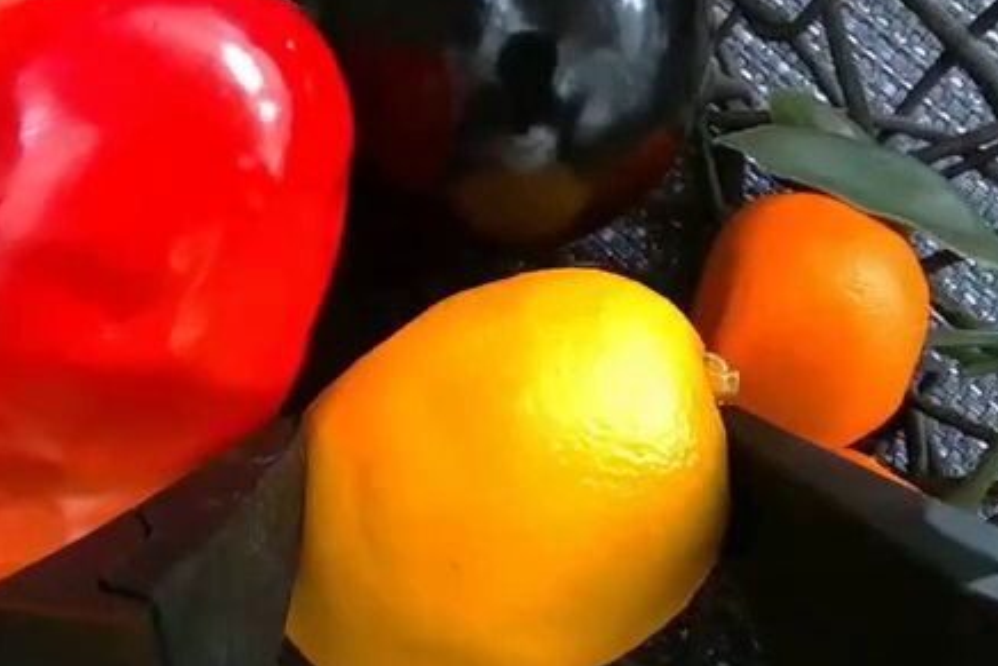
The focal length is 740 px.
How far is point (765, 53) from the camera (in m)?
0.147
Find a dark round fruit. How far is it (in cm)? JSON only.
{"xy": [509, 51], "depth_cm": 9.3}
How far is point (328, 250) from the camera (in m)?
0.096
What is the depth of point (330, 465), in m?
0.093
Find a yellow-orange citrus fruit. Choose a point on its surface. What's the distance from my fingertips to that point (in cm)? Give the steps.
Where the fingertips would meet: at (514, 439), depth ~ 10.9 cm
Yellow-orange citrus fruit: at (509, 472), depth ~ 8.5 cm
Forward = object depth - fingertip depth = 8.5 - 10.9 = -2.4 cm
Right of the fingertips ~ -0.3 cm
Down from the fingertips ~ 0.0 cm
Distance = sqrt(forward**2 + right**2 + down**2) = sqrt((-2.4)**2 + (-0.3)**2 + 0.0**2) = 2.4 cm
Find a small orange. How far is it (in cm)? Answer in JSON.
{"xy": [818, 314], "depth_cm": 10.7}
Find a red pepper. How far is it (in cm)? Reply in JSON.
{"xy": [65, 246], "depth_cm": 8.0}
